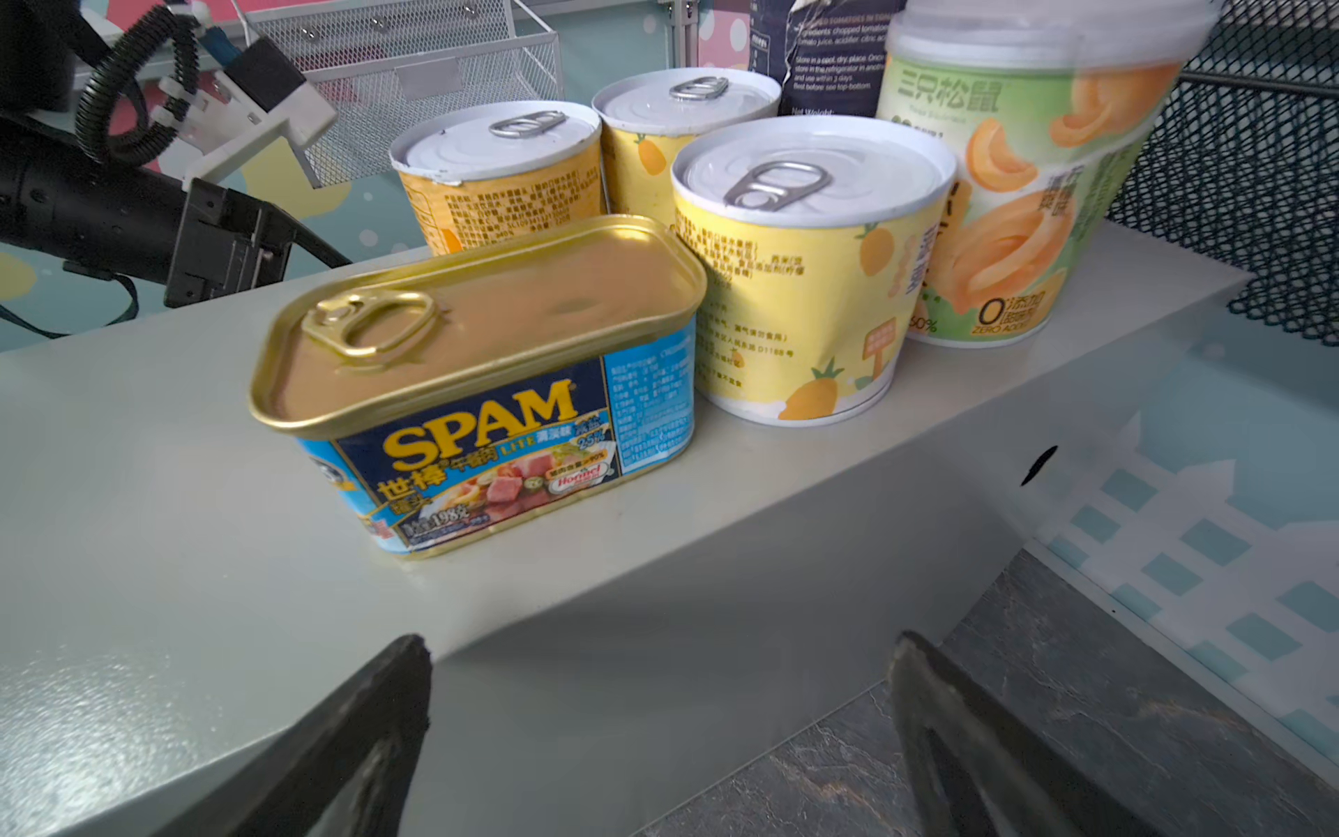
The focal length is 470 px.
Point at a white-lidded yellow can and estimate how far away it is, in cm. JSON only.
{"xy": [806, 199], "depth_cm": 11.8}
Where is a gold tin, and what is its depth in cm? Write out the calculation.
Location: (476, 385)
Endpoints: (297, 439), (694, 341)
Span in the image = sqrt((694 - 297)^2 + (439 - 341)^2) = 409 px
Physical span: about 8.5 cm
Distance from the camera = focal length * physical span / span in the image = 470 * 8.5 / 409 = 9.8 cm
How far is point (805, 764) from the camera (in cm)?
37.1
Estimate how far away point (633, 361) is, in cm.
11.0
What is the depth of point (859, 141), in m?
0.14
